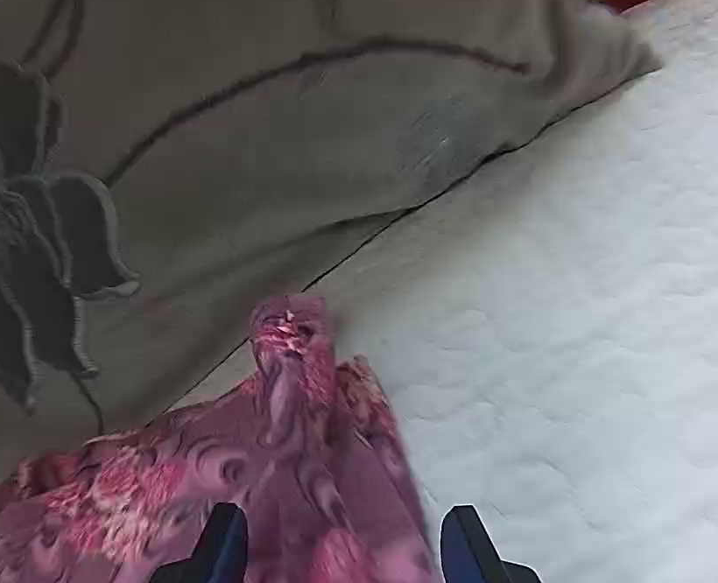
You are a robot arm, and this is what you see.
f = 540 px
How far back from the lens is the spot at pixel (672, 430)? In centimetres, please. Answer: 13.0 cm
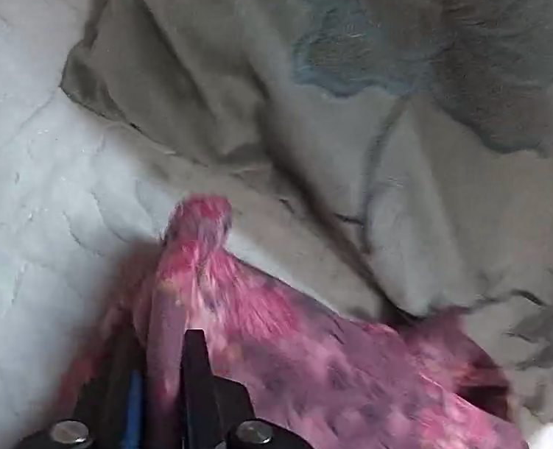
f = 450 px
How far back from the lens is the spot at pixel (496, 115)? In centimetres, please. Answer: 14.7 cm
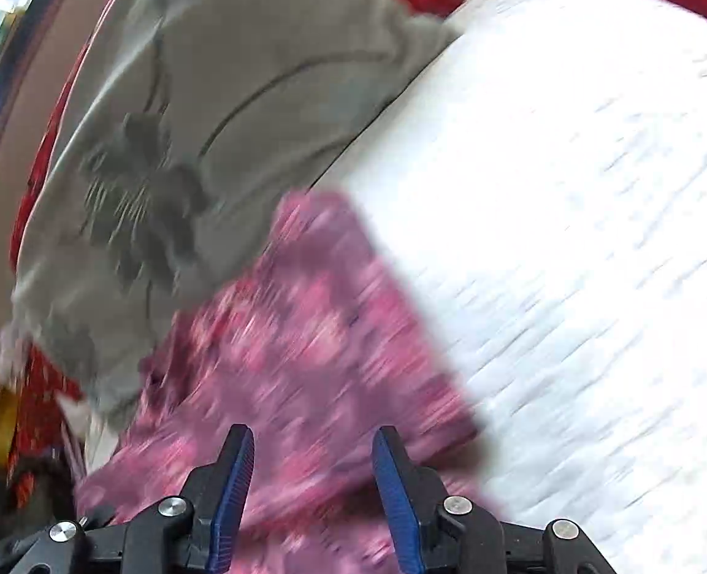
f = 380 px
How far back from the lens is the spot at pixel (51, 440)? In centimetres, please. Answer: 68.8 cm
